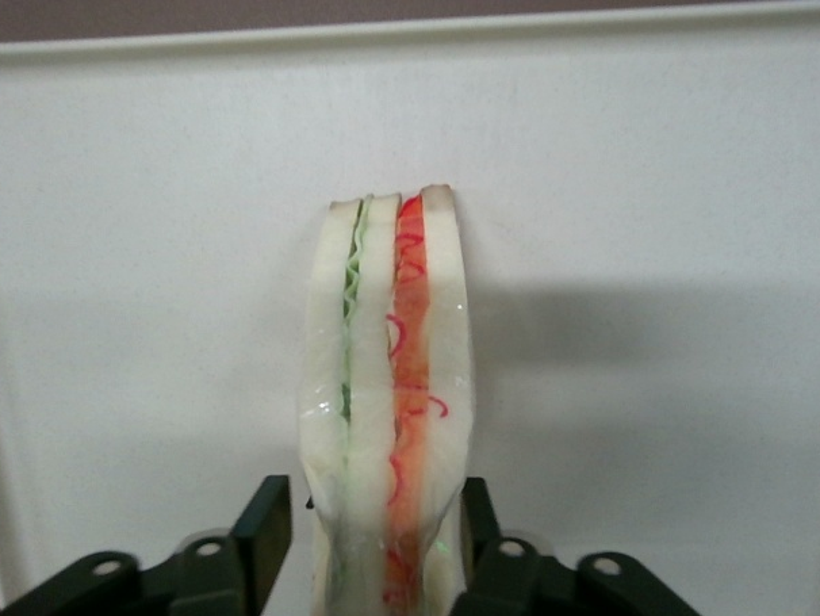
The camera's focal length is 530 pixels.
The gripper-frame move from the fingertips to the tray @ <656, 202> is 10.1 cm right, 9.4 cm up and 4.4 cm forward.
